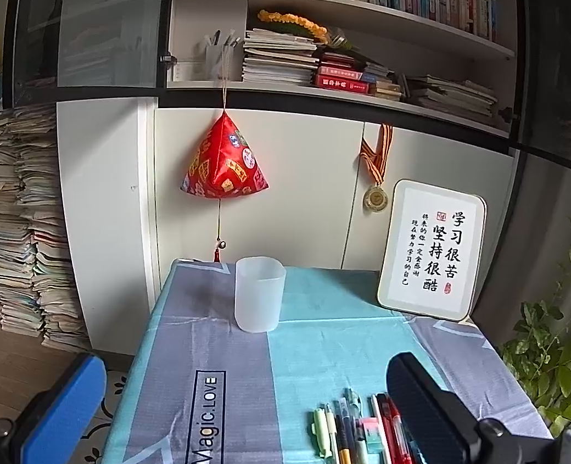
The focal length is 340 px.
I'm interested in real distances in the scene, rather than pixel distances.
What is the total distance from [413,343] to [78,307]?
100.7 cm

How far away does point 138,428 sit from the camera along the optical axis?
295mm

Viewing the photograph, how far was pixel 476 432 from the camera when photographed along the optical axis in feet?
0.205

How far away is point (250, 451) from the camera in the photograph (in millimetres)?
297

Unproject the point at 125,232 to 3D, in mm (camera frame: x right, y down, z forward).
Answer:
(-407, -4, 793)

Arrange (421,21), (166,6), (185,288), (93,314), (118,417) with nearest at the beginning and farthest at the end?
(118,417)
(185,288)
(166,6)
(421,21)
(93,314)

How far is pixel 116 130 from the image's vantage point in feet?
2.277

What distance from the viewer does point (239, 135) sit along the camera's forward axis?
2.415 ft

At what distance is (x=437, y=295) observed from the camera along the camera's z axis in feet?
1.878

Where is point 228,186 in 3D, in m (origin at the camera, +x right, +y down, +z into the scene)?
(-0.118, -0.095, 0.696)

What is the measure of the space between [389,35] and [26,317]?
64.77 inches

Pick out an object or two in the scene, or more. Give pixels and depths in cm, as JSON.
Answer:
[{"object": "patterned tablecloth", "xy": [249, 450], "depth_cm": 29.7}, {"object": "framed calligraphy sign", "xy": [433, 250], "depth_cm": 58.1}, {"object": "small pink-and-green eraser", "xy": [373, 431], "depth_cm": 32.6}, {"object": "red pyramid ornament", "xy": [224, 159], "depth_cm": 68.3}, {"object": "translucent white cup", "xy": [258, 294], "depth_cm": 46.6}]

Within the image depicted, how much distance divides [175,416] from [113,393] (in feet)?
2.434

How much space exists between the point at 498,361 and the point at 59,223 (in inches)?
45.16

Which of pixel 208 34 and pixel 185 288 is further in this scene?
pixel 208 34

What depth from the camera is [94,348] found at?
940 mm

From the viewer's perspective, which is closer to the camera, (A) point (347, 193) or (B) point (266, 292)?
(B) point (266, 292)

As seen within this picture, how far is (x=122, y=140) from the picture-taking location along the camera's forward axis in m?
0.706
